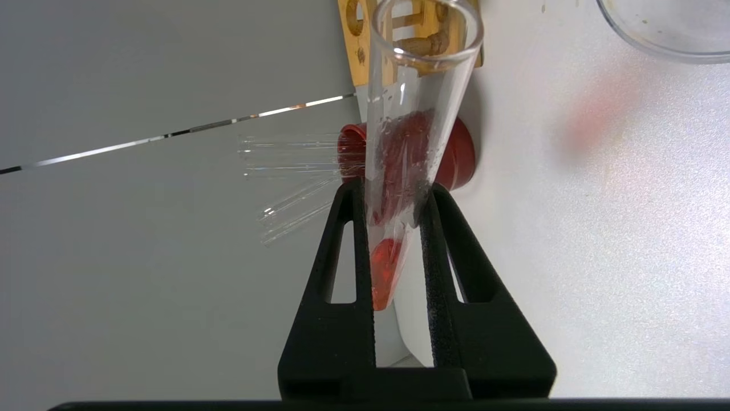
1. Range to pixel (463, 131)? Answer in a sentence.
That's 29.2 cm.
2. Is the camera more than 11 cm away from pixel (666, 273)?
yep
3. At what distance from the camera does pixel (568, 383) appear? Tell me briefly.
28.2 cm.
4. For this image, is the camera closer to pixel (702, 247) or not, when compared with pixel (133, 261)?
yep
